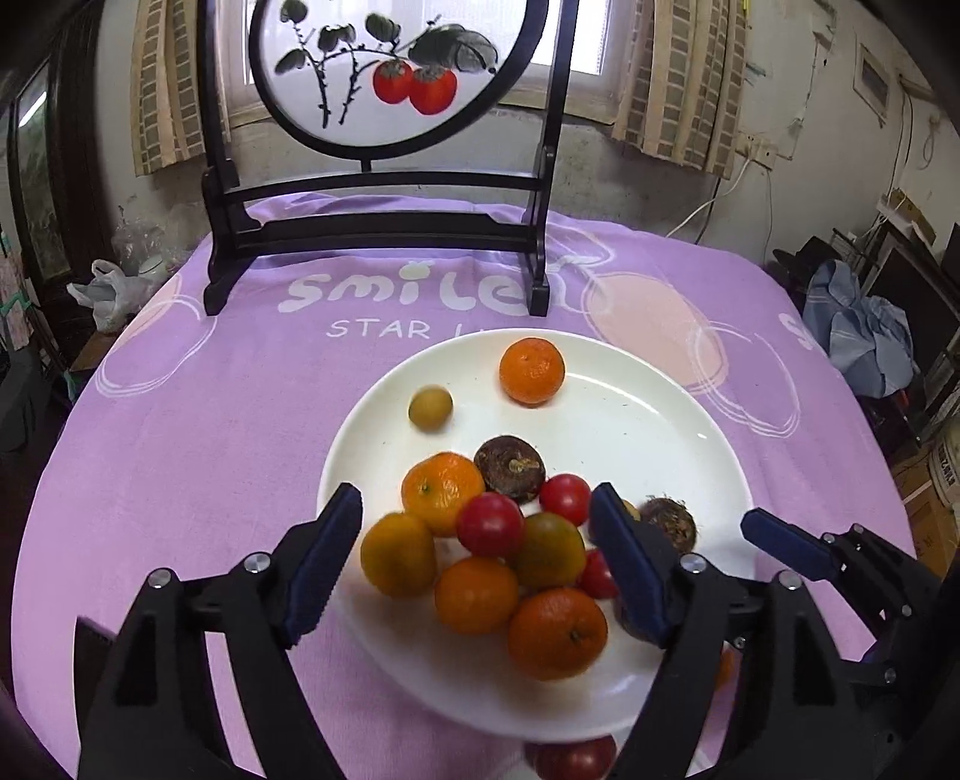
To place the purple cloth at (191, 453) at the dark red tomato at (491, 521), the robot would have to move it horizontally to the right in the image.
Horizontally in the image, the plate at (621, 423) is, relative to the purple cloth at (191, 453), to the right.
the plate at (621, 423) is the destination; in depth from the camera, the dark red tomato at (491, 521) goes farther
